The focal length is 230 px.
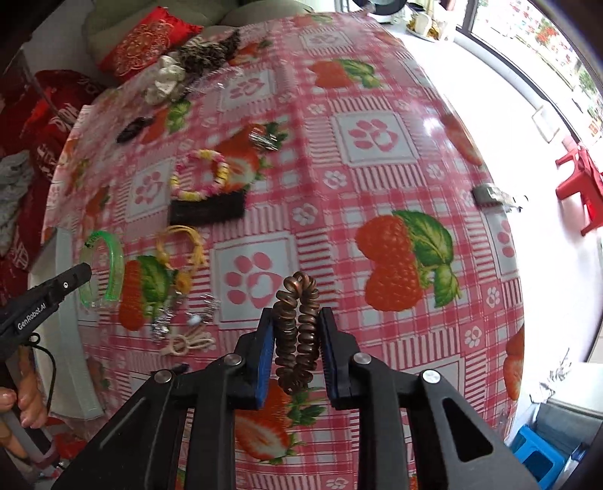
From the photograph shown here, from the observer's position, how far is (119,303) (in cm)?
20.2

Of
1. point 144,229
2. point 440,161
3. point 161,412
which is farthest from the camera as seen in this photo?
point 144,229

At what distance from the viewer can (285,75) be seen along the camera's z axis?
23.3 cm

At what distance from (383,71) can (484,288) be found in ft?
0.925

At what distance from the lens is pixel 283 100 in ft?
0.723

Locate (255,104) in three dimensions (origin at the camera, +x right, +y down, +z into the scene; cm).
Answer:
(-4.7, -18.0, 22.7)

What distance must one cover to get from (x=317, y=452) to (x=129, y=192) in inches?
13.77

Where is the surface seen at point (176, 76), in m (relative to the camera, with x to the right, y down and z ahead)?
(-0.190, -0.291, 0.249)

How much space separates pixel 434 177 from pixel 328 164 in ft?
0.330

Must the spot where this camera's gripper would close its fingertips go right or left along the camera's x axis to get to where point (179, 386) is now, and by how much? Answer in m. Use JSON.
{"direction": "left", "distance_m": 0.039}

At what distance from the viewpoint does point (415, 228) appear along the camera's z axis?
6.71 inches

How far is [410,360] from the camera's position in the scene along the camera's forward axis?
0.150 metres

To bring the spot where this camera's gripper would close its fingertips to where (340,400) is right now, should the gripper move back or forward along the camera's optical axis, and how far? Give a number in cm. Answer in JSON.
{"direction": "back", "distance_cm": 6.8}

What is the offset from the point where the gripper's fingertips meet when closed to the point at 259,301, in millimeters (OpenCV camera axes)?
(-29, -2, 48)

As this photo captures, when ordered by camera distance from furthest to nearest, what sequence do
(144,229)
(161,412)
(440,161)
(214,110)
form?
(214,110) > (144,229) > (440,161) > (161,412)

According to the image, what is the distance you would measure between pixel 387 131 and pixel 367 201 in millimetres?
86

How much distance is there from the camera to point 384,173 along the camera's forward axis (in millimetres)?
184

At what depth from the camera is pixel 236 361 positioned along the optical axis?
7.1cm

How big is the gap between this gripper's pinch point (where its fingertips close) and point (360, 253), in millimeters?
77

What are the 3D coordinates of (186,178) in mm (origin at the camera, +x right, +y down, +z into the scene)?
(-116, -84, 218)

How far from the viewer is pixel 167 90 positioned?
0.834 ft

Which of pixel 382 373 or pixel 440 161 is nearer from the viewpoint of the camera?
pixel 382 373

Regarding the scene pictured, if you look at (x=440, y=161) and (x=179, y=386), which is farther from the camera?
(x=440, y=161)

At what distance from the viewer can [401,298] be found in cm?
16.1

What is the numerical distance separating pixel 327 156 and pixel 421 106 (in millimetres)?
144

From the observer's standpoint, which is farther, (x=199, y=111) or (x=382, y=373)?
(x=199, y=111)

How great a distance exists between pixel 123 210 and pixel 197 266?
15.0 centimetres
